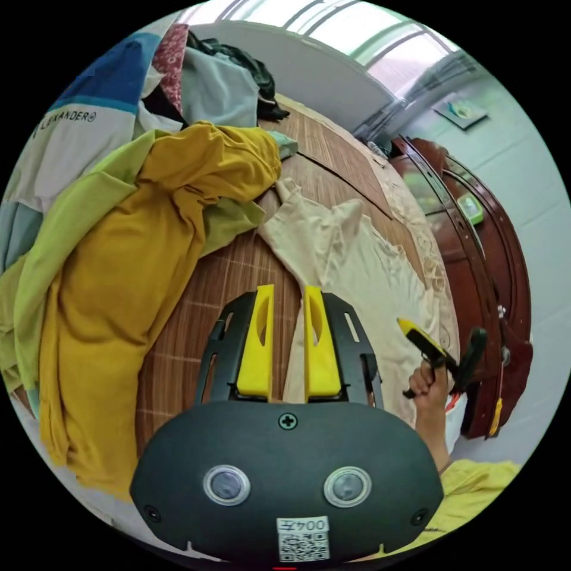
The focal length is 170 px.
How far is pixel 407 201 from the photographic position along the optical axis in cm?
106.1

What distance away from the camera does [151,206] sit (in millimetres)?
163

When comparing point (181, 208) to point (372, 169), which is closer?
point (181, 208)

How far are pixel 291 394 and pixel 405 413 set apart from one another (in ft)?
1.638

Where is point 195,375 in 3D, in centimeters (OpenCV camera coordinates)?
(-14.1, 12.6, 21.0)

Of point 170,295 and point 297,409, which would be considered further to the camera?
point 170,295

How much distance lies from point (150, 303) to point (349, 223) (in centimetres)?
51.6

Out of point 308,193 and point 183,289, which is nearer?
point 183,289

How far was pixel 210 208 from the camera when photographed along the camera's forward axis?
0.251 metres

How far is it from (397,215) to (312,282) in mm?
960

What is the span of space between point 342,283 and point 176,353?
385 millimetres

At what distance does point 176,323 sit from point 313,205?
450 millimetres

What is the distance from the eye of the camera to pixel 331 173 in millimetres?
600

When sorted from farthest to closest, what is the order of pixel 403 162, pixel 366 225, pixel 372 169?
1. pixel 403 162
2. pixel 372 169
3. pixel 366 225

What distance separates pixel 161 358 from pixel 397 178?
6.502ft

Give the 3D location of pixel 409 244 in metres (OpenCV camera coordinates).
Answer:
(0.736, -0.281, 0.845)

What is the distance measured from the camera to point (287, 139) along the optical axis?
0.406m

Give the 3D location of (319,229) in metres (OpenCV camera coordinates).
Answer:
(0.080, -0.163, 0.424)

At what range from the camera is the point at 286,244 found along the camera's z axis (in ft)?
1.187

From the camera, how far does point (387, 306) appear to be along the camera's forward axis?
1.642 ft

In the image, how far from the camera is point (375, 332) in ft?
1.409

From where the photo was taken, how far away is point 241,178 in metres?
0.229

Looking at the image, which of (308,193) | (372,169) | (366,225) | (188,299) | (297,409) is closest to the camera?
(297,409)
